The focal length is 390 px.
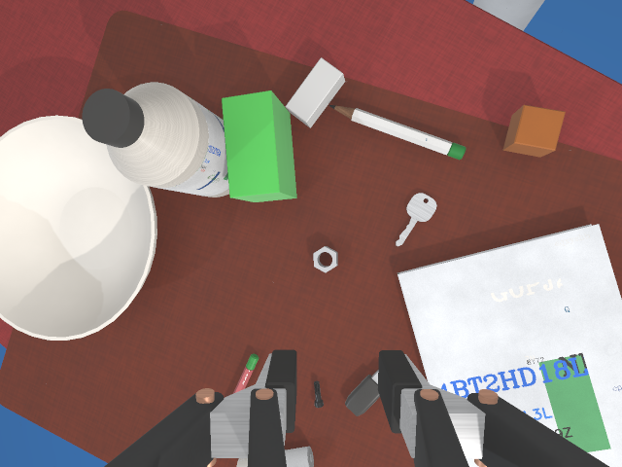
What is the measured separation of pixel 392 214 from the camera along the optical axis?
1.060 feet

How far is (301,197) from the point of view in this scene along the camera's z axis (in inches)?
13.28

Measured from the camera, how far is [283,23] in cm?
33.8

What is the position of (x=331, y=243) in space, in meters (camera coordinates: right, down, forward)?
(0.018, 0.009, 0.333)

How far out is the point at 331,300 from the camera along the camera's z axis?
33.4 cm

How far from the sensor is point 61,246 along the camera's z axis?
1.240 ft

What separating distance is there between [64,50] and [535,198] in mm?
451

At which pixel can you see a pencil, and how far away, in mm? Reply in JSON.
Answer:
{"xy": [402, 131], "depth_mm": 311}

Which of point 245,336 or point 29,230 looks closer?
point 245,336

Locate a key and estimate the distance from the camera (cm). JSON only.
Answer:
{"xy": [417, 213], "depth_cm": 31.6}

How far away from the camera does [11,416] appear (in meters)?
1.24

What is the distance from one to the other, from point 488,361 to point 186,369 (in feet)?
0.86

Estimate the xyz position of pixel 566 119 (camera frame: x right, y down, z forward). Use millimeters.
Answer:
(197, -88, 298)

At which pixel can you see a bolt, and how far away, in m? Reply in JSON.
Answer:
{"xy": [318, 400], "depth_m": 0.331}

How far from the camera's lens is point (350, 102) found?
0.33 metres

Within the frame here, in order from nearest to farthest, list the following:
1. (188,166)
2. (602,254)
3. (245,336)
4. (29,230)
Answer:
1. (188,166)
2. (602,254)
3. (245,336)
4. (29,230)

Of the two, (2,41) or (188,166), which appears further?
(2,41)

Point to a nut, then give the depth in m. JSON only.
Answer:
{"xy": [318, 262], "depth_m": 0.327}

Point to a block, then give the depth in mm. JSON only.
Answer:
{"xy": [259, 148], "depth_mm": 283}

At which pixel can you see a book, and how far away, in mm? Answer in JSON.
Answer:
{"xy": [529, 333], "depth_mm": 294}

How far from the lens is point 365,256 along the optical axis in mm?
328

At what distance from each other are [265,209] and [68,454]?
1.32 meters

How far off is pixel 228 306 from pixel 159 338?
3.00 inches
